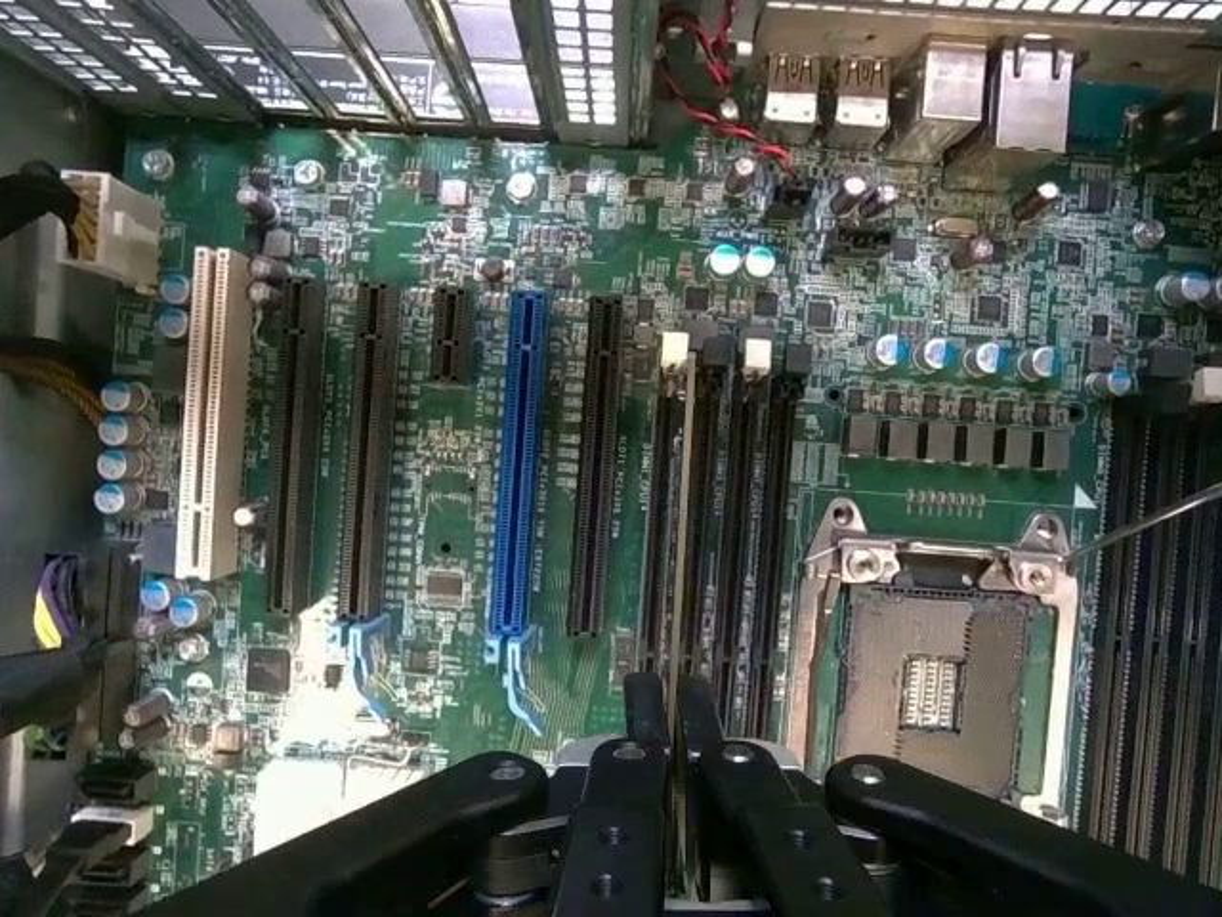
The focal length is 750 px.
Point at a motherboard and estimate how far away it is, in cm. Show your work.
Position in the image: (541, 434)
Edge pixels: (104, 511), (1106, 470)
Apparent span = sqrt((1106 - 104)**2 + (511 - 470)**2) = 1003 px
Real span ~ 27.1 cm
Distance = focal length * real span / apparent span = 750 * 27.1 / 1003 = 20.3 cm
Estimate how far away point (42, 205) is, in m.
0.154
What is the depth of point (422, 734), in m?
0.208
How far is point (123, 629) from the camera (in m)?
0.201
